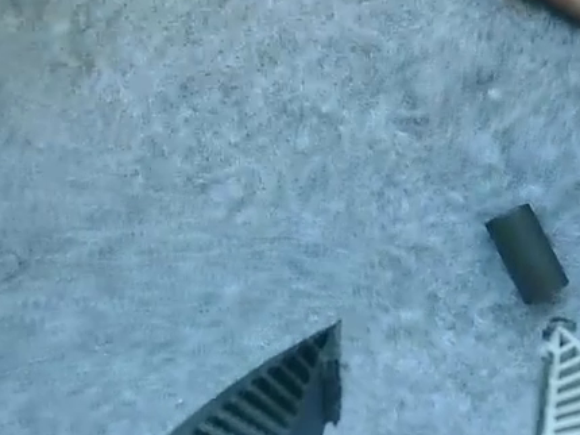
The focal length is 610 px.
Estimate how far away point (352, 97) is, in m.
0.242
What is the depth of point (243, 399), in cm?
10.0
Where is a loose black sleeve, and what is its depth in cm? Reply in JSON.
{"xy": [525, 254], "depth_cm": 21.9}
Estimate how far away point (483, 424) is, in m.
0.236
